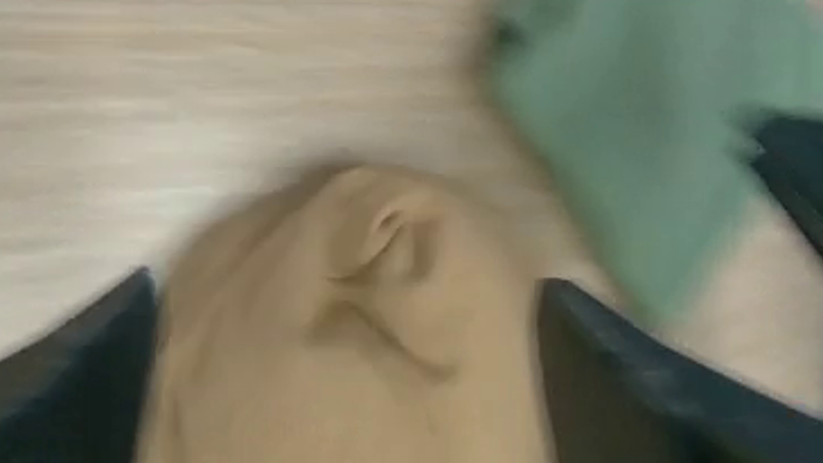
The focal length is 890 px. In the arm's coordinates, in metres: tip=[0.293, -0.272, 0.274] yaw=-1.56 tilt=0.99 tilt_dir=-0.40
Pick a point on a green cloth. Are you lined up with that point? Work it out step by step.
Green cloth: at (655, 23)
Going straight down, the gripper lands at: (31, 229)
Offset right in the image ~ 0.329 m
Offset up in the image ~ 0.111 m
Image right, in the arm's axes = (cos(yaw), sin(yaw)) = (cos(-1.56), sin(-1.56)) = (0.011, -1.000)
Image up, in the arm's axes = (-sin(yaw), cos(yaw)) = (1.000, 0.011)
Move = offset right * image right + offset up * image up = 0.329 * (0.011, -1.000) + 0.111 * (1.000, 0.011) = (0.115, -0.328) m
New position = tip + move = (0.293, -0.272) + (0.115, -0.328) = (0.408, -0.600) m
Distance to move = sqrt(0.115**2 + (-0.328)**2) = 0.348 m
Lined up (within 0.02 m)? 0.348 >= 0.02, so no
